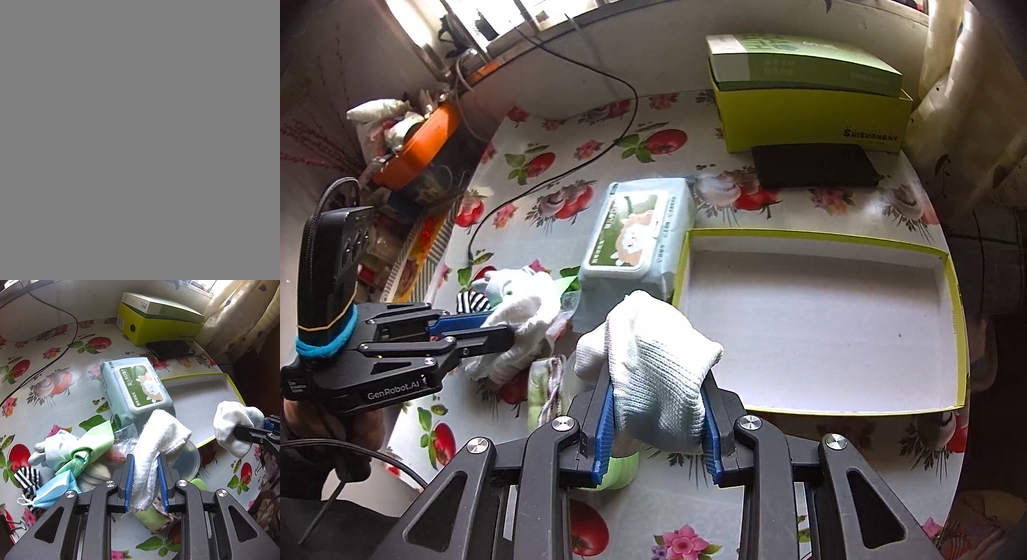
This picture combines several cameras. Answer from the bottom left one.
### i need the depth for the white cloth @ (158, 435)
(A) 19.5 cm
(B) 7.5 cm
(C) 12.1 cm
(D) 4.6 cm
C

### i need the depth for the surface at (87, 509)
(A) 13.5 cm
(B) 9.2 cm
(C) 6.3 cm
C

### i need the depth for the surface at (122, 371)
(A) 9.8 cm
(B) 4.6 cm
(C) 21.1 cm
C

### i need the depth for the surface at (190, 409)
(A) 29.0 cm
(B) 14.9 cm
A

